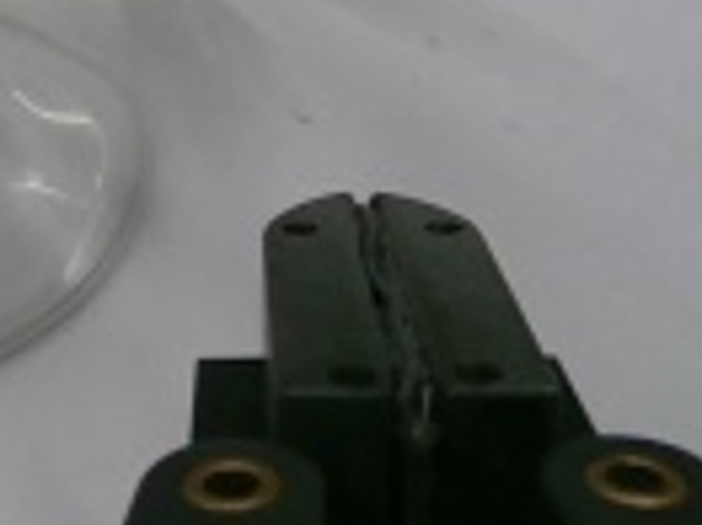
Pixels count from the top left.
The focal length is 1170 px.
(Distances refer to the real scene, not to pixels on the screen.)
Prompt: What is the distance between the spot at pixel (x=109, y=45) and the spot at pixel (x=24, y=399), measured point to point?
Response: approx. 6.4 cm

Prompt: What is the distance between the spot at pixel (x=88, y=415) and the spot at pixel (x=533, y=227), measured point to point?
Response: approx. 7.3 cm

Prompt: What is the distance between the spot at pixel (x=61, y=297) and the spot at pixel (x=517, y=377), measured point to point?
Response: approx. 10.9 cm

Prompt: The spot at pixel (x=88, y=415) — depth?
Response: approx. 16.5 cm

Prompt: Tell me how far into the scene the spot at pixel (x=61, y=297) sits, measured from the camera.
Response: approx. 17.4 cm

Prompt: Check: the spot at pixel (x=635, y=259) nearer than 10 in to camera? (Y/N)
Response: Y

